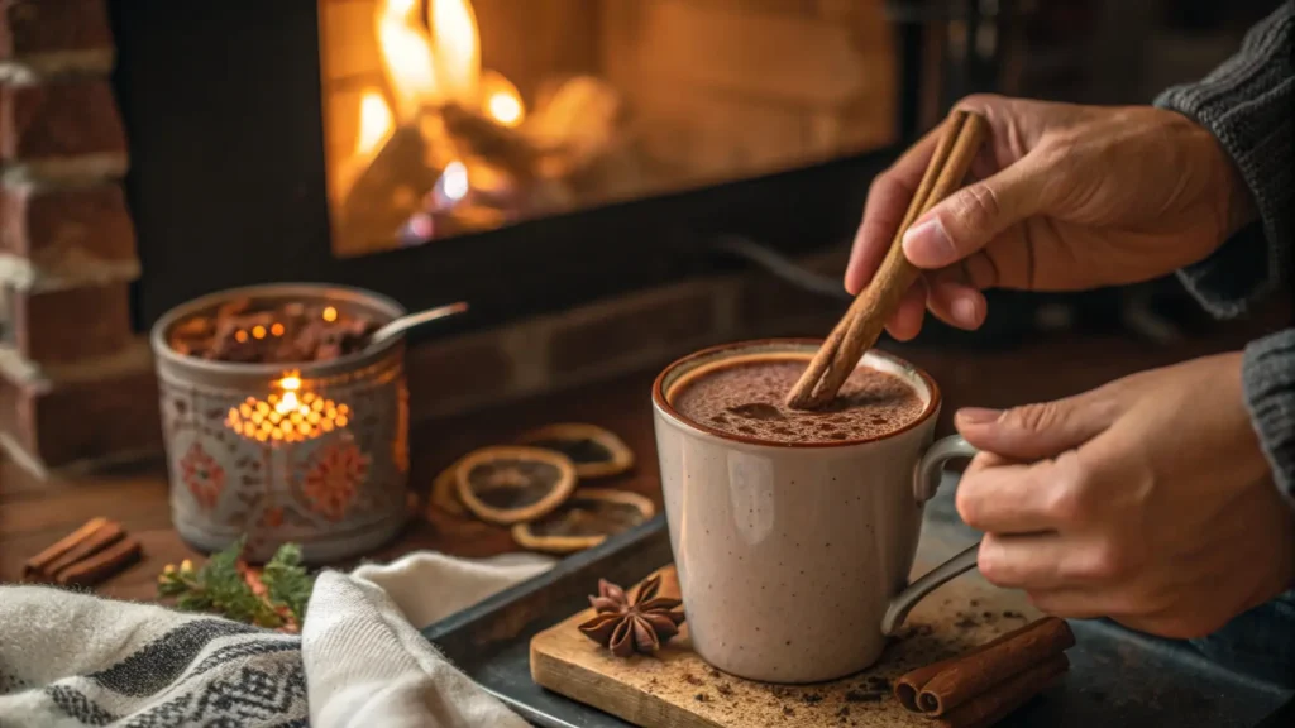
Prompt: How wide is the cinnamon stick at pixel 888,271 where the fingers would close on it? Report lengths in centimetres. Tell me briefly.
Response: Close to 1.3 cm.

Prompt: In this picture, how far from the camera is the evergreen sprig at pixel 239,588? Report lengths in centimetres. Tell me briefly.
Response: It's 81.7 cm away.

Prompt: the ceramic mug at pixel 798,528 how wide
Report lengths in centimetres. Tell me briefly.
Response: Probably around 10.1 cm.

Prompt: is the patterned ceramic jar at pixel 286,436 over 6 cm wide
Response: yes

